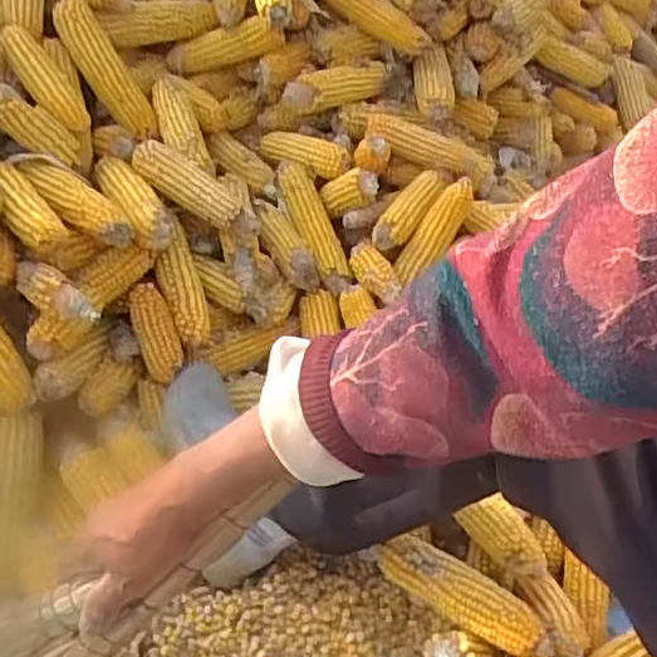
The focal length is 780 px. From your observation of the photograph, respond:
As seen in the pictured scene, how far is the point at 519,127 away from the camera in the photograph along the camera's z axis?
1.125 meters

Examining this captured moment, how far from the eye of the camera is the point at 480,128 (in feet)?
3.541

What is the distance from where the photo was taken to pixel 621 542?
51.6cm

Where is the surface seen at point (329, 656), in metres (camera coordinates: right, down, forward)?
(0.001, 0.305, 0.719)

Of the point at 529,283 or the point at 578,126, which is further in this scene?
the point at 578,126

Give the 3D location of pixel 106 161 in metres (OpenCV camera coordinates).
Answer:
(-0.248, -0.186, 0.882)

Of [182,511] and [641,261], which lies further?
[182,511]

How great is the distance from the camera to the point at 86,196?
2.638ft

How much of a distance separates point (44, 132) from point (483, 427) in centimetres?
61.6

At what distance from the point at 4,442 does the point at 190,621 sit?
247mm

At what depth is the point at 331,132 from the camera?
39.83 inches

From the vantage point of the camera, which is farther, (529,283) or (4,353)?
(4,353)

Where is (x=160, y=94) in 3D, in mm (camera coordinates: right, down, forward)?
(-196, -272, 921)

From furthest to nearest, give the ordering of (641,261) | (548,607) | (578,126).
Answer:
(578,126) > (548,607) > (641,261)

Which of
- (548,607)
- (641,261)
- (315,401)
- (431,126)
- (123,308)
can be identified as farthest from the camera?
(431,126)

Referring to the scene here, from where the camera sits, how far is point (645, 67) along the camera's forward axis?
4.053ft

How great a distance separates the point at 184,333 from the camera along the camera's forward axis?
0.852m

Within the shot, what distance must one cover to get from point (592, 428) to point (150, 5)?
0.770 metres

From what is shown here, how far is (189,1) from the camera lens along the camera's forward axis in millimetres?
939

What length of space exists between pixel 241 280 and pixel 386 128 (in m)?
0.281

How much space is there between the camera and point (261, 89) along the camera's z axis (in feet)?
3.293

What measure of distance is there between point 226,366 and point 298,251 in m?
0.163

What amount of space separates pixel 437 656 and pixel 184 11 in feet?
2.485
